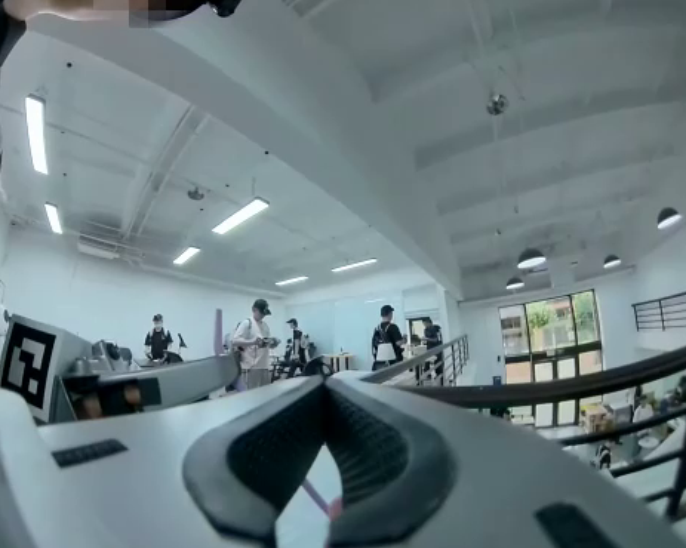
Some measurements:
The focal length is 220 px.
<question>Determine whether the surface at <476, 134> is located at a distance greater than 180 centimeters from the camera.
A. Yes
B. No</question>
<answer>A.</answer>
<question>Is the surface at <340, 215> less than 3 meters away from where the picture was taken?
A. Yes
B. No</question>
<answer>B.</answer>
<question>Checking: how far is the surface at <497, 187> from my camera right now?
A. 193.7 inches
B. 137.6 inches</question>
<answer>B.</answer>
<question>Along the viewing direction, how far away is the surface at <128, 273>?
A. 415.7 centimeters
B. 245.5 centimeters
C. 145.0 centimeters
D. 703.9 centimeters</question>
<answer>A.</answer>
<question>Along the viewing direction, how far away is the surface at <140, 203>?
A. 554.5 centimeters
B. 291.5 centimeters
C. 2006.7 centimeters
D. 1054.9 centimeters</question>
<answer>B.</answer>
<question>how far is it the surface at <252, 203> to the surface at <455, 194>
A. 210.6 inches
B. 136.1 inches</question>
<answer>B.</answer>
